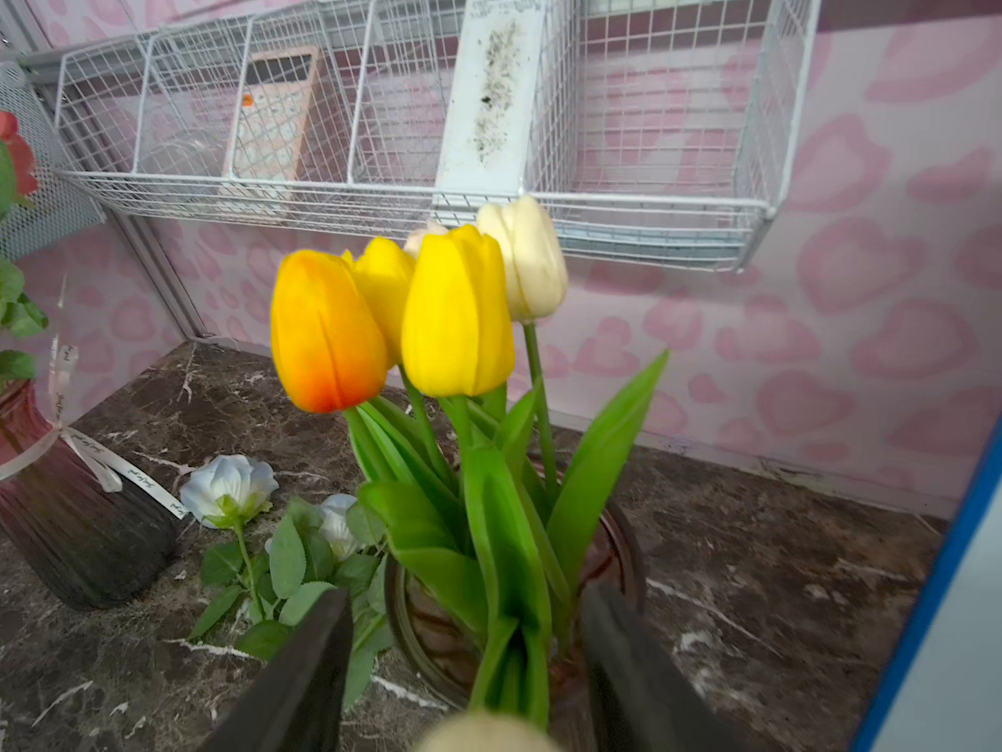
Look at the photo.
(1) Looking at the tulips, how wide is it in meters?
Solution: It's about 0.03 m across.
